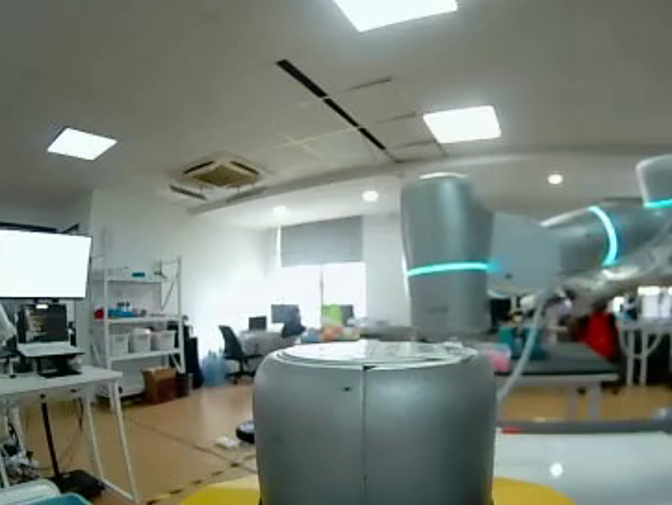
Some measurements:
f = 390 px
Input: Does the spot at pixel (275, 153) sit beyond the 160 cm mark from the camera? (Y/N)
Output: Y
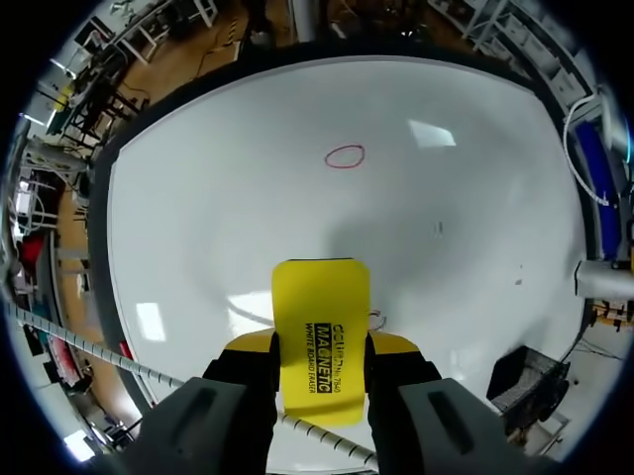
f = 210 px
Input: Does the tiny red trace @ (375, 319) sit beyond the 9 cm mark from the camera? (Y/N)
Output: Y
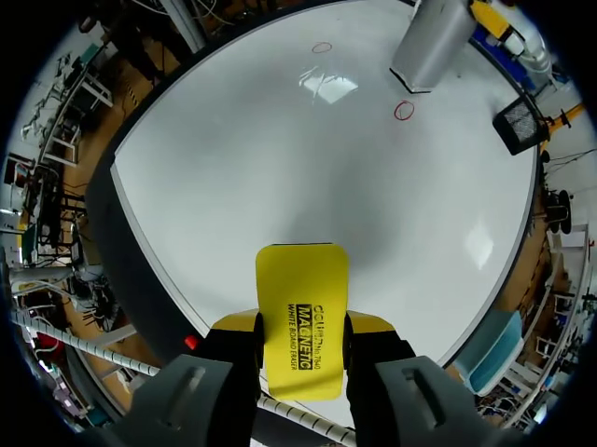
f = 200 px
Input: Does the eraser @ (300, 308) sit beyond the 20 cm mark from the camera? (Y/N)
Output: N
